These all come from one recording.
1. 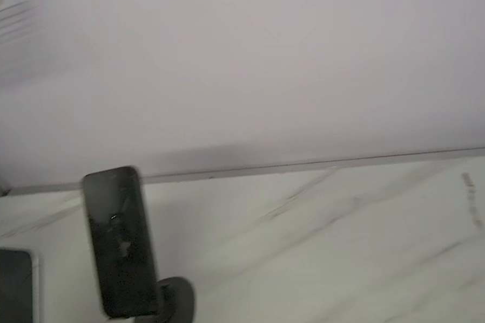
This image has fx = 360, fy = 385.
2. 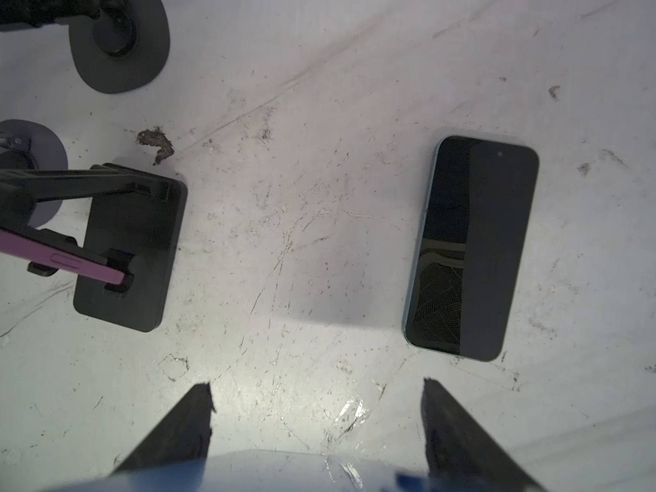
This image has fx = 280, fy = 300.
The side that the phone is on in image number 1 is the left.
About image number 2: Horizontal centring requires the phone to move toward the left.
